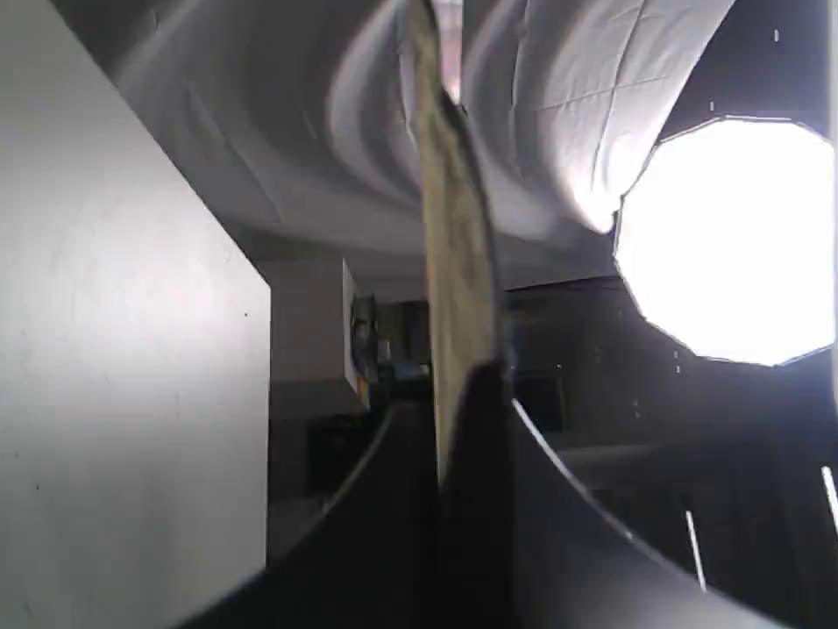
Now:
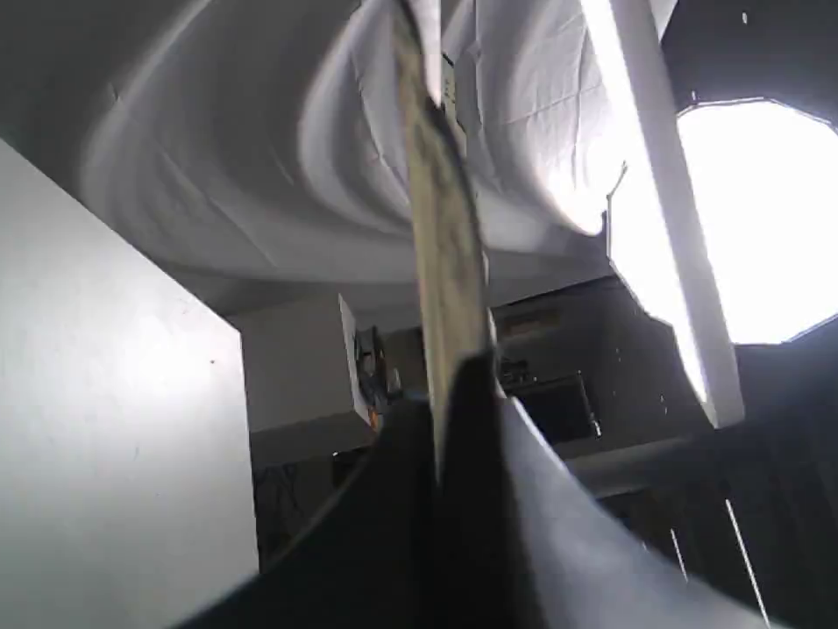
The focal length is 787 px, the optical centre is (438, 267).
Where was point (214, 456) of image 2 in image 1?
[241, 408]
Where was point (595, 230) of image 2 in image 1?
[605, 228]
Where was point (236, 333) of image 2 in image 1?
[267, 289]
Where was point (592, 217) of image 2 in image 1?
[604, 214]
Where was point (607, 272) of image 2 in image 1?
[611, 272]
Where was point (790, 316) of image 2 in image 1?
[786, 340]
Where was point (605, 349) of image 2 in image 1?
[588, 346]
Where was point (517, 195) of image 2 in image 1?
[535, 182]
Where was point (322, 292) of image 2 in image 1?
[326, 254]
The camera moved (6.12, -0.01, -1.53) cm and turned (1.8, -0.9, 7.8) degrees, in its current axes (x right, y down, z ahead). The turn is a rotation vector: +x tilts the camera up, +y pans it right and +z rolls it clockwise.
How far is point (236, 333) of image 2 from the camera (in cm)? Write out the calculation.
In image 1: (267, 289)
Lens distortion: small
Without the rotation = (267, 289) rotated by (-1.8, 0.9, -7.8) degrees = (286, 336)
Parallax in x = 286 - 236 = 50 px
Pixels from centre = 286 - 438 = -152 px
Depth = (focal length · move right - pixels from centre · move ahead) / parallax = (787 · 6.12 - (-152) · (-1.53)) / 50 = (4816.44 - 232.56) / 50 = 4583.88 / 50 = 91.7 cm
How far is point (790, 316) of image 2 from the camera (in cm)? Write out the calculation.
In image 1: (786, 340)
Lens distortion: small
Without the rotation = (786, 340) rotated by (-1.8, 0.9, -7.8) degrees = (810, 316)
Parallax in x = 810 - 790 = 20 px
Pixels from centre = 810 - 438 = 372 px
Depth = (focal length · move right - pixels from centre · move ahead) / parallax = (787 · 6.12 - 372 · (-1.53)) / 20 = (4816.44 - (-569.16)) / 20 = 5385.6 / 20 = 269.3 cm
